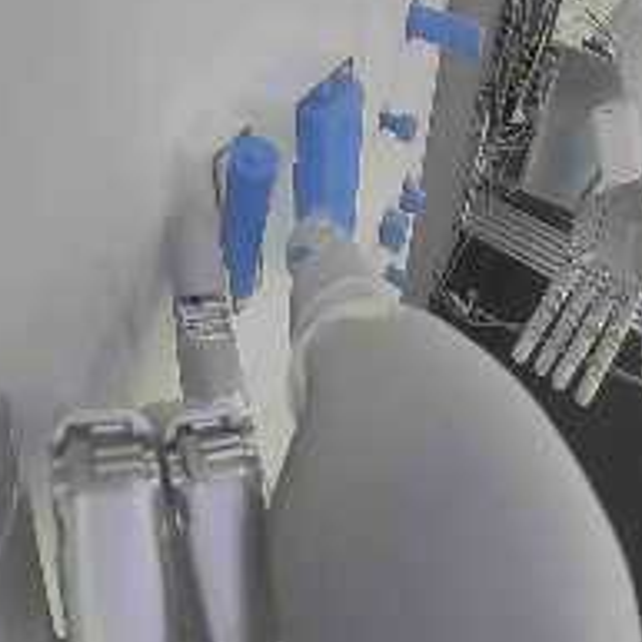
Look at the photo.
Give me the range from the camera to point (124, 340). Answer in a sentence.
I'd say 127mm.
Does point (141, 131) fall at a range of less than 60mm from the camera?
no
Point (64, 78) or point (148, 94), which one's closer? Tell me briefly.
Looks like point (64, 78).
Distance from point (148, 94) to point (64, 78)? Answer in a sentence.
My estimate is 25mm.
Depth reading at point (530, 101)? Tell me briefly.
800mm from the camera.
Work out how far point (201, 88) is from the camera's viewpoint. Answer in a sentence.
Point (201, 88) sits about 120mm away.
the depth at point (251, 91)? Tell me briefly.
Approximately 140mm.
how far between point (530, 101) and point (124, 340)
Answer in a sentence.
That's roughly 895mm.
